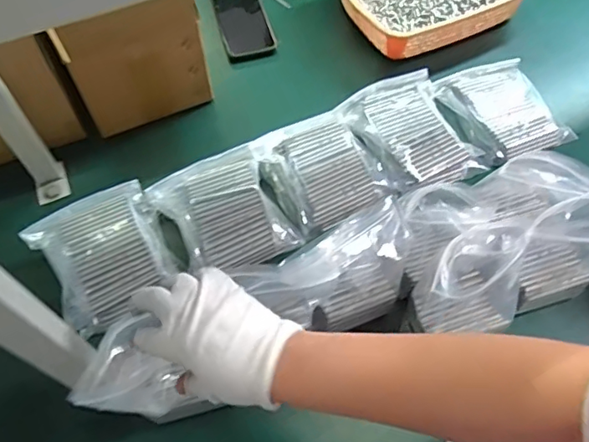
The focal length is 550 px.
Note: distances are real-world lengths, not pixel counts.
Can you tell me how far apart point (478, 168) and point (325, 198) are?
22.6 centimetres

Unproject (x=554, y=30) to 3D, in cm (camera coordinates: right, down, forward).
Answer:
(41.2, -30.2, 86.9)

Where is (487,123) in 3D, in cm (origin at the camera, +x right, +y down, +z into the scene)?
(26.9, -13.6, 76.5)

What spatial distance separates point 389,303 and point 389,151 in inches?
7.74

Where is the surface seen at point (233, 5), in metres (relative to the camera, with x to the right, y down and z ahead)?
(-0.102, -0.363, 0.923)

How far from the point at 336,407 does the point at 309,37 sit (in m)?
0.634

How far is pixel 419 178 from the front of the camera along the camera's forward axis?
2.218 feet

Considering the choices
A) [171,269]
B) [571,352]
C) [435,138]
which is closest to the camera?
[571,352]

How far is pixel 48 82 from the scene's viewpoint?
0.652 m

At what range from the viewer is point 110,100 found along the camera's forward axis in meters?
0.712

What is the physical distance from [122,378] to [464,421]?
0.294m

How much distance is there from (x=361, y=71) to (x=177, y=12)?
0.294 m

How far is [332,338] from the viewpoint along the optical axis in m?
0.387

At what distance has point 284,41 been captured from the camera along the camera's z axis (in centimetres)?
85.7

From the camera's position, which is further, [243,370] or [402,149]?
[402,149]

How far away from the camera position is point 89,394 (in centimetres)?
46.8

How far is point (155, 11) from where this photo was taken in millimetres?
653

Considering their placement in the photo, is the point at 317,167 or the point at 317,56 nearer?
the point at 317,167

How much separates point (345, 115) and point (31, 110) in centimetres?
39.1

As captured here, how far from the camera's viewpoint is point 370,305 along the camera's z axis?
1.919ft

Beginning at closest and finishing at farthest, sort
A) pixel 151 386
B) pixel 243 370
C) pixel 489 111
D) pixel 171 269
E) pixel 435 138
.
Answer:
pixel 243 370 → pixel 151 386 → pixel 171 269 → pixel 435 138 → pixel 489 111

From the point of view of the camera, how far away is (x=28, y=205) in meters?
0.710

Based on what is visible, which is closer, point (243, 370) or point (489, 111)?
point (243, 370)
